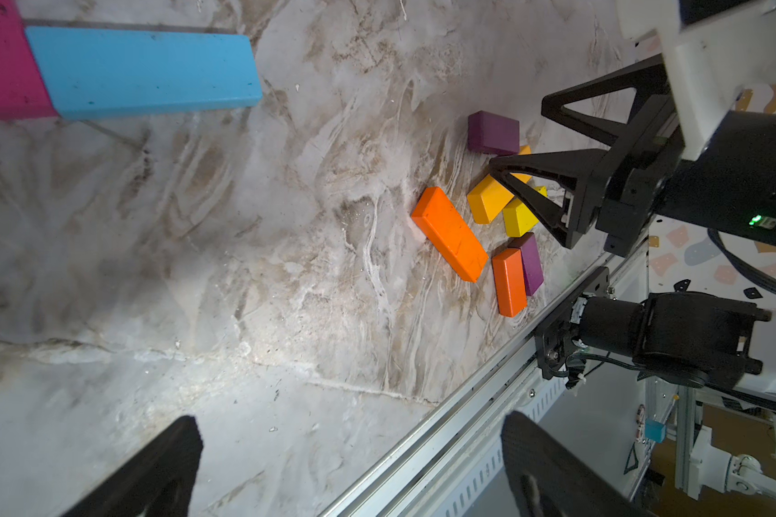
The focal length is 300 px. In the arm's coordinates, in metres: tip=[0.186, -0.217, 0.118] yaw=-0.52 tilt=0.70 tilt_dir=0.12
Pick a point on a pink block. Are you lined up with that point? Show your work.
Pink block: pixel (11, 97)
Spot straight below the gripper: (251, 335)
Offset right in the picture ≈ -0.091 m
Offset up in the picture ≈ 0.106 m
Picture right, in the arm's axes = (cos(yaw), sin(yaw)) = (cos(-0.52), sin(-0.52)) = (0.868, -0.497)
Picture up, in the arm's axes = (-sin(yaw), cos(yaw)) = (0.497, 0.868)
Move = offset right · picture right + offset up · picture up = -0.091 · (0.868, -0.497) + 0.106 · (0.497, 0.868) = (-0.026, 0.137) m
New position = tip + move = (0.186, -0.217) + (-0.026, 0.137) = (0.160, -0.080) m
Distance to move = √((-0.026)² + 0.137²) = 0.139 m
Lined up (within 0.02 m)? 0.139 ≥ 0.02, so no
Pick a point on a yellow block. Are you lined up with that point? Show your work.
Yellow block: pixel (520, 220)
Spot straight below the gripper: (251, 335)
Offset right in the picture ≈ 0.262 m
Offset up in the picture ≈ 0.067 m
Picture right, in the arm's axes = (cos(yaw), sin(yaw)) = (cos(-0.52), sin(-0.52)) = (0.868, -0.497)
Picture up, in the arm's axes = (-sin(yaw), cos(yaw)) = (0.497, 0.868)
Move = offset right · picture right + offset up · picture up = 0.262 · (0.868, -0.497) + 0.067 · (0.497, 0.868) = (0.261, -0.072) m
New position = tip + move = (0.186, -0.217) + (0.261, -0.072) = (0.447, -0.289) m
Distance to move = √(0.261² + (-0.072)²) = 0.271 m
Lined up (within 0.02 m)? 0.271 ≥ 0.02, so no
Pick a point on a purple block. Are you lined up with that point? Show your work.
Purple block: pixel (493, 131)
Spot straight below the gripper: (251, 335)
Offset right in the picture ≈ 0.209 m
Offset up in the picture ≈ 0.139 m
Picture right, in the arm's axes = (cos(yaw), sin(yaw)) = (cos(-0.52), sin(-0.52)) = (0.868, -0.497)
Picture up, in the arm's axes = (-sin(yaw), cos(yaw)) = (0.497, 0.868)
Move = offset right · picture right + offset up · picture up = 0.209 · (0.868, -0.497) + 0.139 · (0.497, 0.868) = (0.250, 0.017) m
New position = tip + move = (0.186, -0.217) + (0.250, 0.017) = (0.436, -0.200) m
Distance to move = √(0.250² + 0.017²) = 0.251 m
Lined up (within 0.02 m)? 0.251 ≥ 0.02, so no
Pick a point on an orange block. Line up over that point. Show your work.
Orange block: pixel (435, 216)
Spot straight below the gripper: (251, 335)
Offset right in the picture ≈ 0.140 m
Offset up in the picture ≈ 0.069 m
Picture right, in the arm's axes = (cos(yaw), sin(yaw)) = (cos(-0.52), sin(-0.52)) = (0.868, -0.497)
Picture up, in the arm's axes = (-sin(yaw), cos(yaw)) = (0.497, 0.868)
Move = offset right · picture right + offset up · picture up = 0.140 · (0.868, -0.497) + 0.069 · (0.497, 0.868) = (0.156, -0.010) m
New position = tip + move = (0.186, -0.217) + (0.156, -0.010) = (0.342, -0.227) m
Distance to move = √(0.156² + (-0.010)²) = 0.156 m
Lined up already (within 0.02 m)? 0.156 ≥ 0.02, so no
